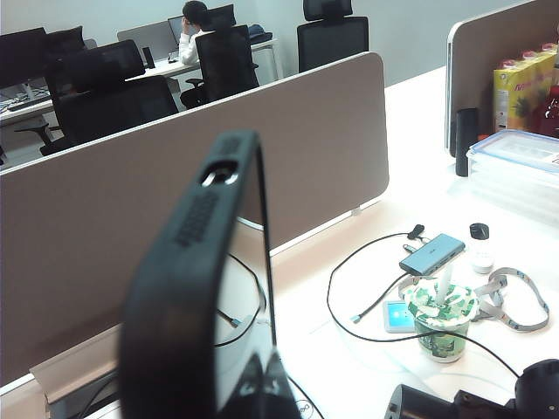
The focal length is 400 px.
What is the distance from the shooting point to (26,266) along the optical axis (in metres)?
0.61

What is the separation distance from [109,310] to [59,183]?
0.24 m

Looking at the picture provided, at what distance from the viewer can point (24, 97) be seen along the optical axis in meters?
3.35

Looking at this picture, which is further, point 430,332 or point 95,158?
point 95,158

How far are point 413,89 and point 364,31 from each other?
36.35 inches

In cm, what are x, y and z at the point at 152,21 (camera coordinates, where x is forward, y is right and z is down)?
(415.8, -140.4, -197.4)

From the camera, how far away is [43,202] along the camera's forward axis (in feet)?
1.93

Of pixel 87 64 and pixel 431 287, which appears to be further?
pixel 87 64

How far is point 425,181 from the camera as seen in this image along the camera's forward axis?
1.01 metres

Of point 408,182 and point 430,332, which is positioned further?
point 408,182

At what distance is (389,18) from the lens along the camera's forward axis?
2.93 meters

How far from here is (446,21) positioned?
2518mm

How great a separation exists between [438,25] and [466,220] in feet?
7.23

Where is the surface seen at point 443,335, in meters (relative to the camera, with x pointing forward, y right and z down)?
(0.521, 0.204, 0.164)

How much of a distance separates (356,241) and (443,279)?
1.099ft

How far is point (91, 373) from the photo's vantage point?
2.218 ft

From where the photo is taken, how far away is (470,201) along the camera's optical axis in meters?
0.90
